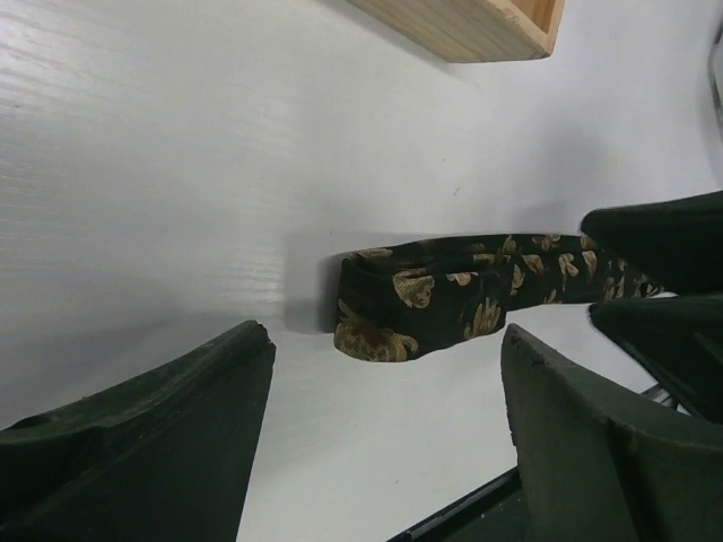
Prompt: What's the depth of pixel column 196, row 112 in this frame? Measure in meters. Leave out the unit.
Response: 0.147

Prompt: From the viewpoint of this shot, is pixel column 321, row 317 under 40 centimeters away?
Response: Yes.

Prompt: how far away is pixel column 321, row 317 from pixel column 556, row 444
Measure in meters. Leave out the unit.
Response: 0.121

